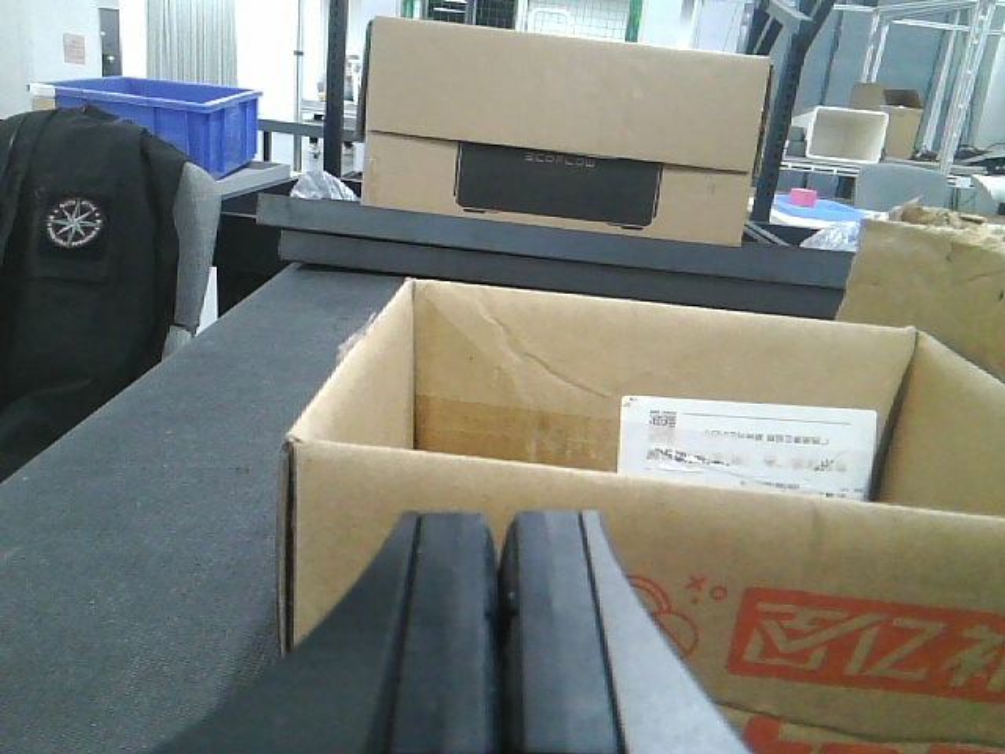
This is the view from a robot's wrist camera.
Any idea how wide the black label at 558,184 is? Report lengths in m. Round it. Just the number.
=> 0.08
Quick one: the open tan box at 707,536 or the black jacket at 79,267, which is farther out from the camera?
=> black jacket
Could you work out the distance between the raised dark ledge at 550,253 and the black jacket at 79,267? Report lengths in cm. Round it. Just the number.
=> 63
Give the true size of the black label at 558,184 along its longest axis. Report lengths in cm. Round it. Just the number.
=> 25
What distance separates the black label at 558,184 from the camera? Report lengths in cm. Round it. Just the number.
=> 96
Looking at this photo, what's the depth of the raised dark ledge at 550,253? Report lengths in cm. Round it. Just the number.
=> 94
